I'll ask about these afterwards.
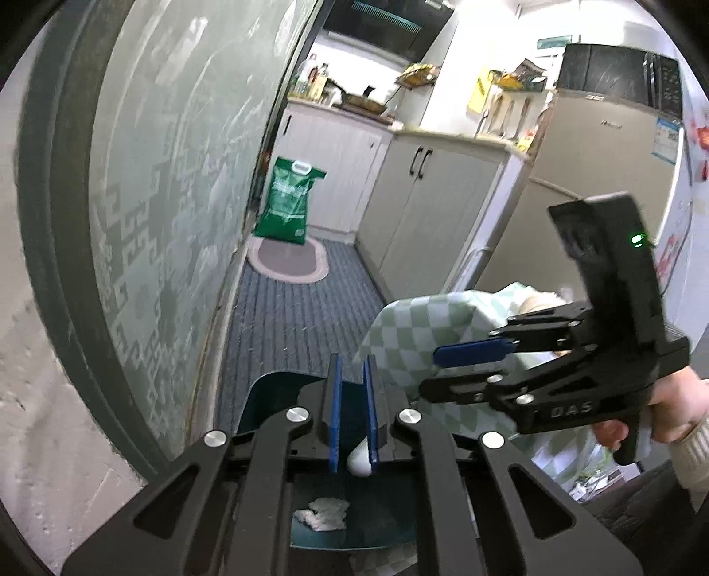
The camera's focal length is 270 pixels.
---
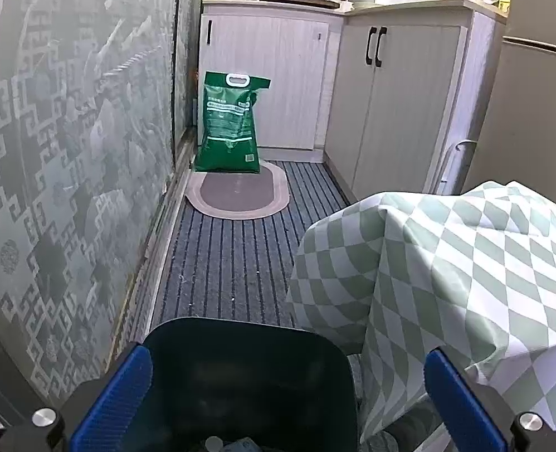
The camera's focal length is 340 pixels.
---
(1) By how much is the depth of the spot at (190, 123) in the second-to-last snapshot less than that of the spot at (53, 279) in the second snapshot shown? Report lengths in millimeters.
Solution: 132 mm.
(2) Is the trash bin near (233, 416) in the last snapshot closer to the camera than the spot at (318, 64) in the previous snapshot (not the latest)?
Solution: Yes.
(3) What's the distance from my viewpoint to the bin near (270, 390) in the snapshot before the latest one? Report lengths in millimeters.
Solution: 324 mm.
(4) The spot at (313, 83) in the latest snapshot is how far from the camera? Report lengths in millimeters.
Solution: 1404 mm.
